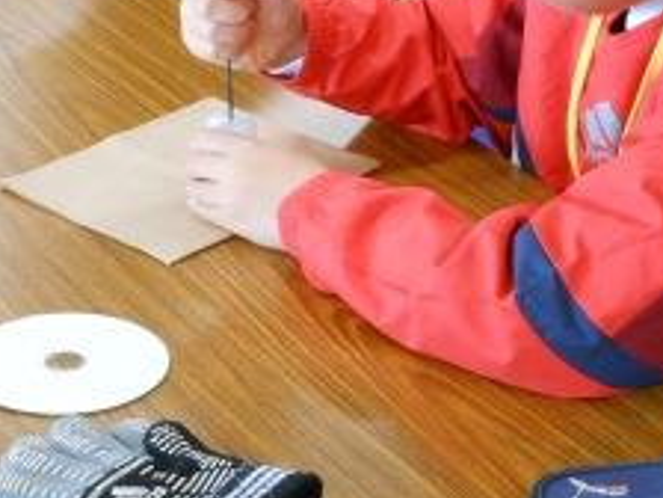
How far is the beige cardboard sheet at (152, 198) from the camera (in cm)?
124.9
